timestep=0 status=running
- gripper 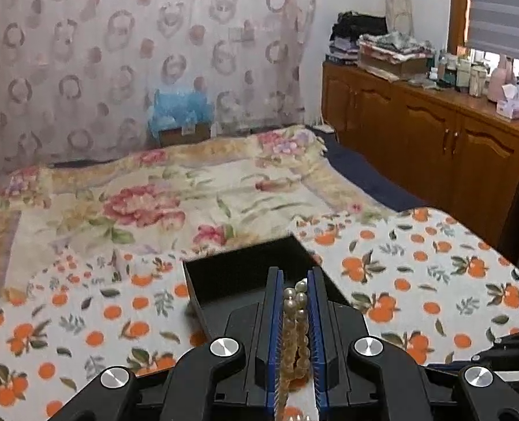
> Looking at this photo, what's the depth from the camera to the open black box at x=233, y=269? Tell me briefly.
The open black box at x=233, y=269 sits about 0.38 meters away.
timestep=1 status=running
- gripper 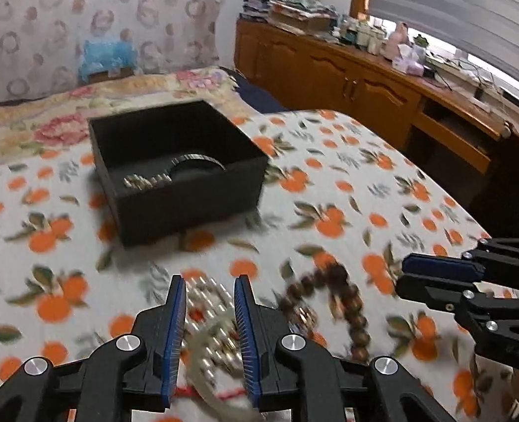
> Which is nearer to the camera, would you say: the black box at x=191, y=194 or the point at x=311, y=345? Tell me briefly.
The point at x=311, y=345, by the look of it.
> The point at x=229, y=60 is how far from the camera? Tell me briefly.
It's 2.18 meters away.
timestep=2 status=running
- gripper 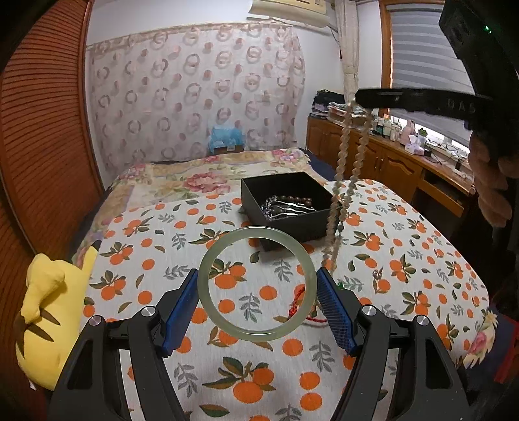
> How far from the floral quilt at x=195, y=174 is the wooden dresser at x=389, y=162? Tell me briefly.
~1.42 meters
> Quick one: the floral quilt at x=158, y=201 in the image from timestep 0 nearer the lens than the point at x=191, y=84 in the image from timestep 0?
yes
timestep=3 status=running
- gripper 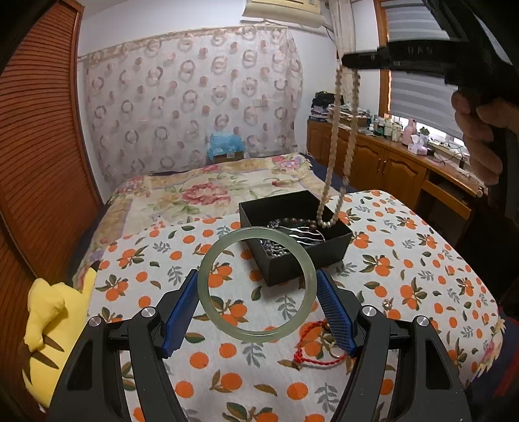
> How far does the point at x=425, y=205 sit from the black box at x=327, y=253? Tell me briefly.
Close to 1.45 meters.
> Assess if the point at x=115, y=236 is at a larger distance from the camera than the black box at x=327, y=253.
yes
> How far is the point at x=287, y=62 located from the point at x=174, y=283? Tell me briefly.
I'd say 2.28 meters.
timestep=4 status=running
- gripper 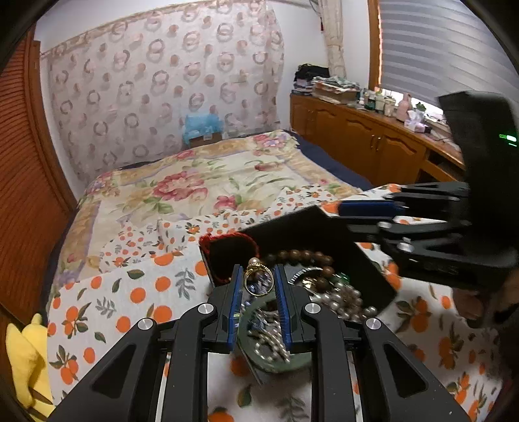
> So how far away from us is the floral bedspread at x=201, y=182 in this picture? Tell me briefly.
It's roughly 0.91 meters from the lens.
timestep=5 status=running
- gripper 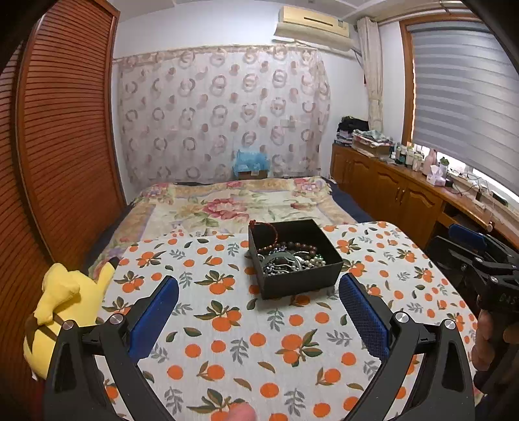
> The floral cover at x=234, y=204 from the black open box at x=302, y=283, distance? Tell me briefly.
I'd say 0.97 meters.
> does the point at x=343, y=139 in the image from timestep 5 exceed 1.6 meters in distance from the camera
yes
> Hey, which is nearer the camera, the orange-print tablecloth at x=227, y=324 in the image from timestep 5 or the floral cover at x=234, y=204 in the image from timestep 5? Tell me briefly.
the orange-print tablecloth
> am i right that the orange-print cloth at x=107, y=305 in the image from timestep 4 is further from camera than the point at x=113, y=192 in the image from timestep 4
no
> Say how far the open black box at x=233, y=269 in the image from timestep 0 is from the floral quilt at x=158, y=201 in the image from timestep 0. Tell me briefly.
roughly 0.83 meters
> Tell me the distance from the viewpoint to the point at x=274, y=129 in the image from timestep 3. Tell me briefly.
I'd say 2.02 meters.
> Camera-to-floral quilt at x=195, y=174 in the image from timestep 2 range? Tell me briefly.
It's roughly 1.20 meters from the lens.
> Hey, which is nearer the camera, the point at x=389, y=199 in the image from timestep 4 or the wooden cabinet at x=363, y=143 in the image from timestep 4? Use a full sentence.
The point at x=389, y=199 in the image from timestep 4 is the nearer one.
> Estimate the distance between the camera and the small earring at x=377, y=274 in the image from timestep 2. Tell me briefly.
I'd say 0.25 meters.
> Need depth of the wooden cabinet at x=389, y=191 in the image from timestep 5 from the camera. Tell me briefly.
Estimated at 1.39 meters.
